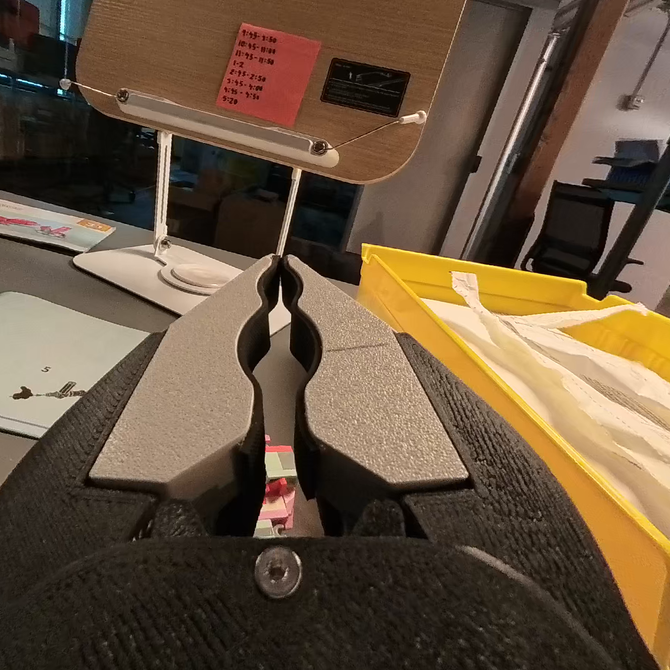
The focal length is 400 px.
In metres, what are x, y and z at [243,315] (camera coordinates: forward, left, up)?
(0.099, 0.024, 0.006)

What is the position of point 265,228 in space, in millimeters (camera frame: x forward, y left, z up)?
(2802, 528, 794)

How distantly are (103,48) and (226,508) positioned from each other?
0.43 m

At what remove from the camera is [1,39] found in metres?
2.68

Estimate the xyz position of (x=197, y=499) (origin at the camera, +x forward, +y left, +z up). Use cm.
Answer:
(6.8, 2.4, -2.7)

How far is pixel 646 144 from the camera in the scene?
6.331 feet

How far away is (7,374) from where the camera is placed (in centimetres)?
20.6

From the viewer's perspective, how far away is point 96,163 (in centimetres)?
361.0

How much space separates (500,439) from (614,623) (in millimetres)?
26

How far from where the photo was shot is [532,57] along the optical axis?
3.43 meters

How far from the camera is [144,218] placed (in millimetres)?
3072

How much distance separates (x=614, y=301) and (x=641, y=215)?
34.1 centimetres

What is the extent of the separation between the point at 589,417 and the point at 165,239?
41.0 centimetres

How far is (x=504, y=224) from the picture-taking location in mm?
2705

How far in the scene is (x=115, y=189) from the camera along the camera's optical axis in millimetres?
3542

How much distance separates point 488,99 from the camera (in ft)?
11.83
